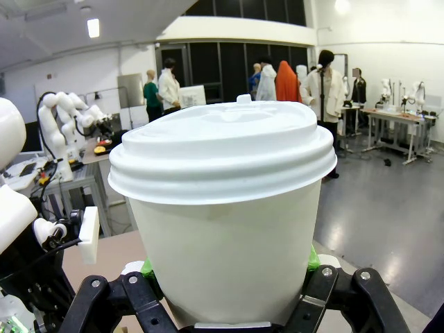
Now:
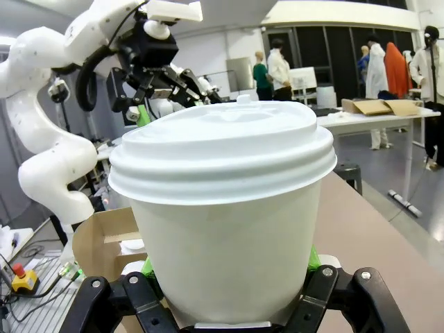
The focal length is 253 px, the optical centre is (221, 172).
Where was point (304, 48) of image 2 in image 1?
[196, 65]
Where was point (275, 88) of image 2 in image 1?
[164, 108]
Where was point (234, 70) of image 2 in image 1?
[126, 86]
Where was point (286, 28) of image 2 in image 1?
[180, 44]
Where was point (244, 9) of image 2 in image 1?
[141, 26]
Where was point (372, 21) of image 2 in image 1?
[267, 38]
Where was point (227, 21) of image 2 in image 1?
[122, 37]
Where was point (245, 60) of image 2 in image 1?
[137, 77]
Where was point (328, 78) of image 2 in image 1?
[218, 94]
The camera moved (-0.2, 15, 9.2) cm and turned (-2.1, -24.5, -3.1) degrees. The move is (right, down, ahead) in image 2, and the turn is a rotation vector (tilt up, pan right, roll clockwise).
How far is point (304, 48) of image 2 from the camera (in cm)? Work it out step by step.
Same point in image 1: (196, 65)
Lens distortion: too large to triangulate
Estimated depth ≈ 543.0 cm
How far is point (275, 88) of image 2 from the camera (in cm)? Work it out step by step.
Same point in image 1: (164, 108)
Lens distortion: too large to triangulate
Estimated depth ≈ 380.1 cm
